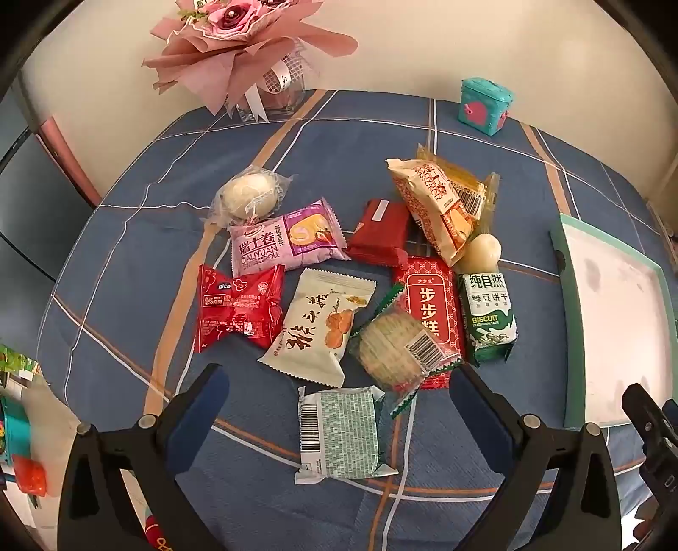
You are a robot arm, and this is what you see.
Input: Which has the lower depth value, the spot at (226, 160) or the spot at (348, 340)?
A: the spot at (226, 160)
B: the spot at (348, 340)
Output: B
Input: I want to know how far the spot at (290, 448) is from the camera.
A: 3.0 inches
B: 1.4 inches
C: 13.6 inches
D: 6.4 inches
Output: D
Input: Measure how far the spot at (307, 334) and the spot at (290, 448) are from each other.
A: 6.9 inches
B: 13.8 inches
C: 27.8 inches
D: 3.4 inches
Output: D
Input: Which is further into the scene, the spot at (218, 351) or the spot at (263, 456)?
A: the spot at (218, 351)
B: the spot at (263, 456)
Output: A
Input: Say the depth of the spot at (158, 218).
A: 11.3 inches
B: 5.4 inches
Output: A
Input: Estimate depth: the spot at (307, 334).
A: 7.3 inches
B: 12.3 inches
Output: A
